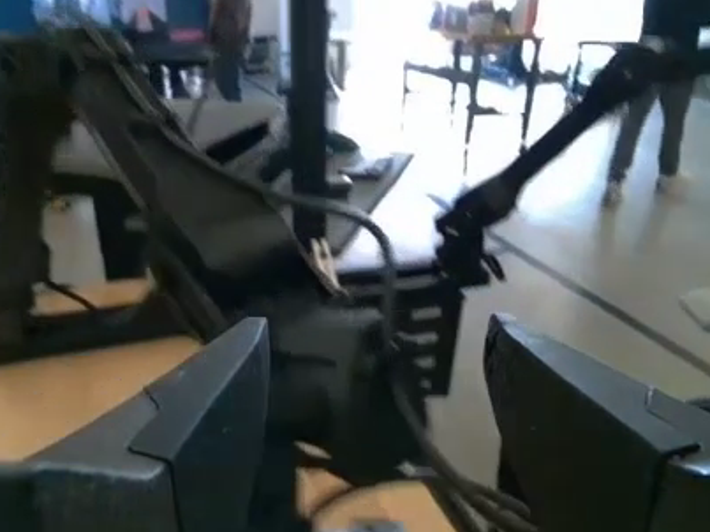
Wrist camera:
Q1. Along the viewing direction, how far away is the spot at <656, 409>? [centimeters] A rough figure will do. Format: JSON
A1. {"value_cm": 7}

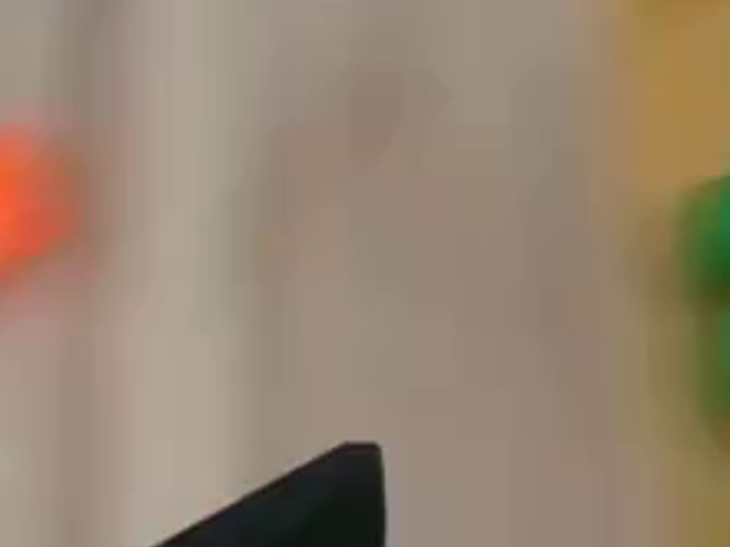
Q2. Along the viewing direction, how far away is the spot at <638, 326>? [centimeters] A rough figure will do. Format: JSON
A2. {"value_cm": 25}

